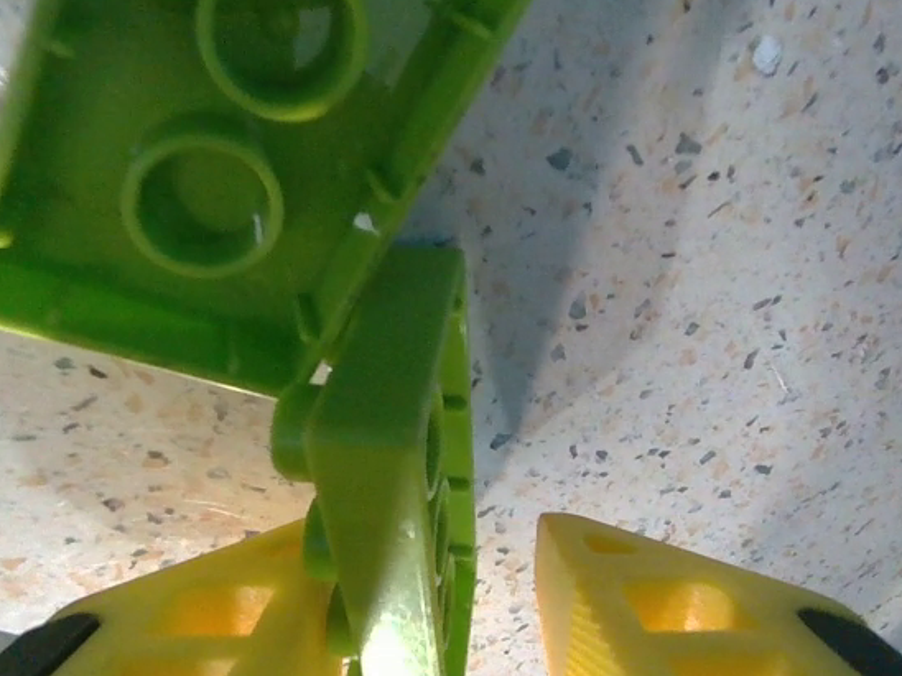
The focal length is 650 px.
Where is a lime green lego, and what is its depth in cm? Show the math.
Position in the image: (242, 86)
Endpoints: (28, 36), (432, 162)
Size in pixels = sqrt((432 - 28)^2 + (162 - 36)^2) = 423 px
Real size ≈ 3.1 cm
Depth = focal length * real size / size in pixels = 650 * 3.1 / 423 = 4.8 cm
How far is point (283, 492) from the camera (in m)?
0.09
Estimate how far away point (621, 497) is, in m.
0.12
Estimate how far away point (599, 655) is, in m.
0.06
